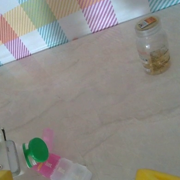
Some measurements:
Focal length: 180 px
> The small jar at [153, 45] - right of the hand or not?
yes
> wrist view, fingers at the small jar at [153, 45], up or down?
up
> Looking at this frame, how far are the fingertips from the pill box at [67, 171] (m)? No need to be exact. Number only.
0.20
